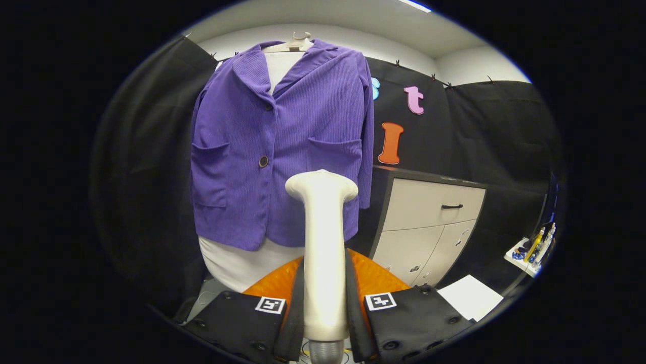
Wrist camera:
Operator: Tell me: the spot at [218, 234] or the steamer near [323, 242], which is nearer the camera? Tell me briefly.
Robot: The steamer near [323, 242] is closer.
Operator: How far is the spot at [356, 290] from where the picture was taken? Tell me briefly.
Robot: Close to 0.07 metres.
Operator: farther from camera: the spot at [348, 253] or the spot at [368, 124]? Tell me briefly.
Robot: The spot at [368, 124] is deeper.
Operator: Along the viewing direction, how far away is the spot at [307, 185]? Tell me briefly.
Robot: About 0.17 metres from the camera.
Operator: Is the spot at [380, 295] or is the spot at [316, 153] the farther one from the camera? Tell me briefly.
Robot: The spot at [316, 153] lies farther out.
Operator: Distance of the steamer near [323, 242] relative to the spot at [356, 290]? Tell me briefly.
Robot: Around 0.05 metres, point to point.
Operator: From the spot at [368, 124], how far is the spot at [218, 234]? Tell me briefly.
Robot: Roughly 0.47 metres in a straight line.
